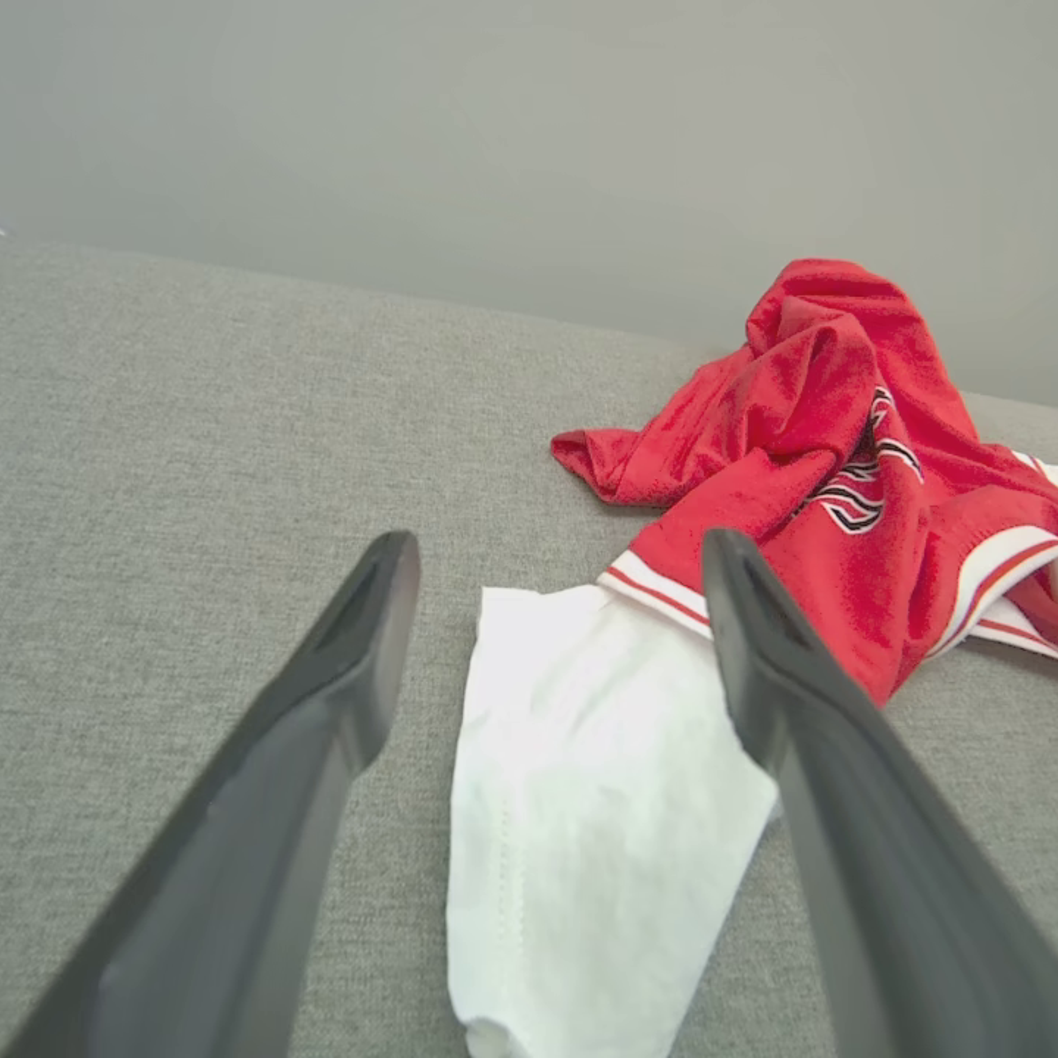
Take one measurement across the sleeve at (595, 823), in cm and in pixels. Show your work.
True span: about 7.2 cm
Opposite edges: (450, 818), (763, 830)
Span in pixels = sqrt((763 - 450)^2 + (830 - 818)^2) = 313 px
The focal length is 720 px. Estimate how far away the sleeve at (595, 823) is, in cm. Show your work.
Depth = focal length * true span / span in pixels = 720 * 7.2 / 313 = 16.6 cm
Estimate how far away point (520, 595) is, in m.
0.22
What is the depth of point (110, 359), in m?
0.29
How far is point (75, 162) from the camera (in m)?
0.57
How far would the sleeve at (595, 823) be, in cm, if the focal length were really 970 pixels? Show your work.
Depth = focal length * true span / span in pixels = 970 * 7.2 / 313 = 22.3 cm
